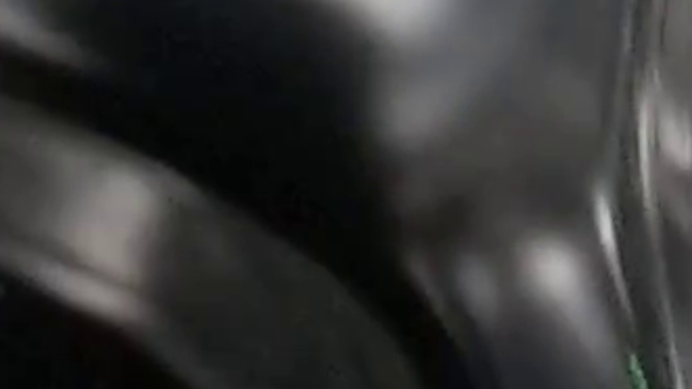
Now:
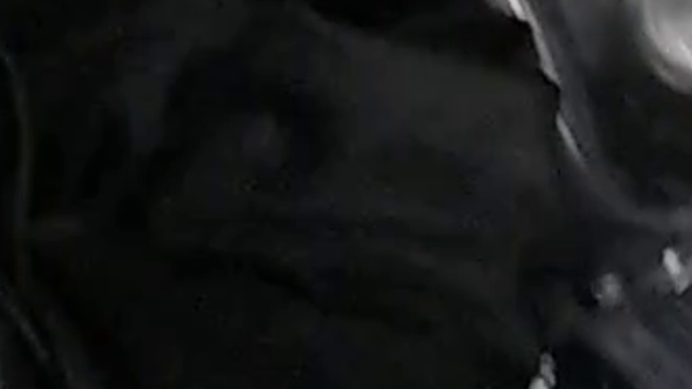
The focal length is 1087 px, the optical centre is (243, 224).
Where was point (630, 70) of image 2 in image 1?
out of view
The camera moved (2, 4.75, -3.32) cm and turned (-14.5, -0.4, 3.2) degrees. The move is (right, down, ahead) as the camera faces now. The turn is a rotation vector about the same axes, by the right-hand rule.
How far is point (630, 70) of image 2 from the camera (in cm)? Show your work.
Same point in image 1: out of view, so can't triangulate
Depth ~ 28.3 cm
